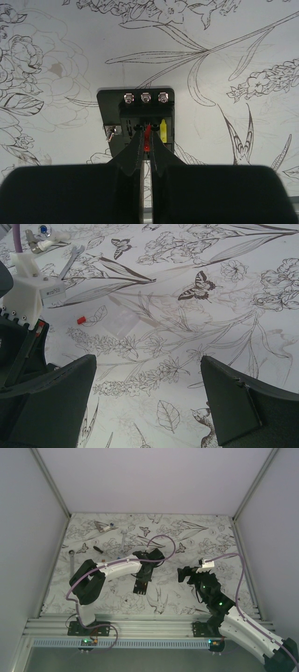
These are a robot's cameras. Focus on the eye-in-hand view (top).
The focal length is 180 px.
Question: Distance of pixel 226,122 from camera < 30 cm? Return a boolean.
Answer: True

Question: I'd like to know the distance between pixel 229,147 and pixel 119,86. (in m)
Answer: 0.131 m

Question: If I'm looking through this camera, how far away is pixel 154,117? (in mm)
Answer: 157 mm

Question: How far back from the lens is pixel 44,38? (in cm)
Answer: 14.5 cm

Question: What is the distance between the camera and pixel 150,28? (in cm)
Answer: 13.5 cm

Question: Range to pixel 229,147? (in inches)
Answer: 7.7 in

